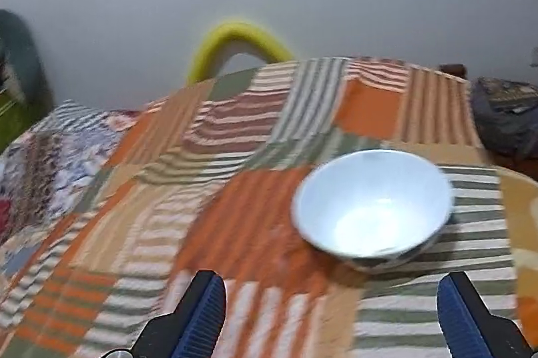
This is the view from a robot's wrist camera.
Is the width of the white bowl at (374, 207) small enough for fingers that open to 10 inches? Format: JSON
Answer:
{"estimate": true}
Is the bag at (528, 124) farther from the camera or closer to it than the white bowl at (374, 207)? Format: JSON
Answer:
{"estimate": "farther"}
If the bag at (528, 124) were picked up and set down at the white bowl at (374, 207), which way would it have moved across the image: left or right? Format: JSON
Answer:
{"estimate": "left"}
